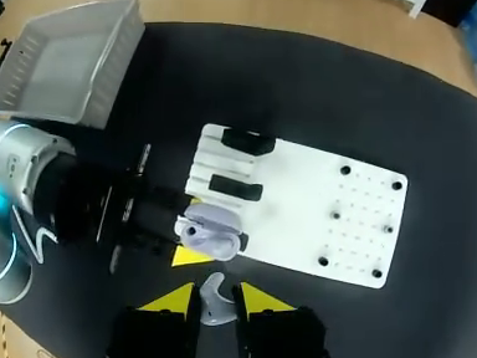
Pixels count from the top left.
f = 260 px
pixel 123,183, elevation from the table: 12.9 cm
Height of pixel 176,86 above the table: 0.0 cm
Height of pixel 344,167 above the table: 1.6 cm
